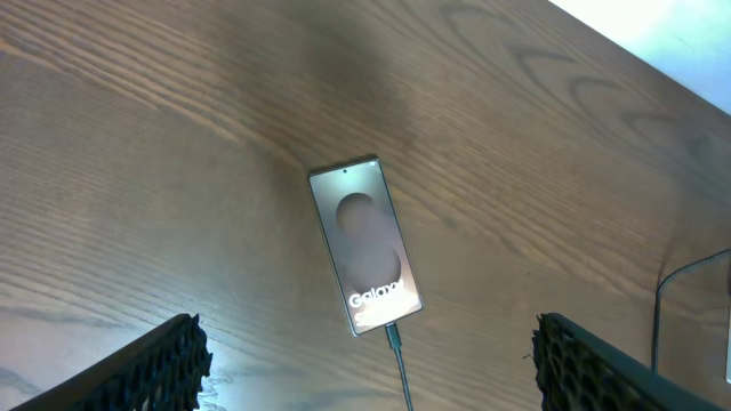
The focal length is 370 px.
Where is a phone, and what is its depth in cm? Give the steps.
Pixel: (363, 241)
Edges: (341, 165), (388, 322)
Size in pixels = √((388 − 341)² + (322 − 165)²) = 164 px
Physical size ≈ 16.1 cm
Depth = focal length × physical size ÷ size in pixels = 370 × 16.1 ÷ 164 = 36.3 cm
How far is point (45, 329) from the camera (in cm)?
28.7
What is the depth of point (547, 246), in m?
0.448
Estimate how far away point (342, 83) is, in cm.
39.1
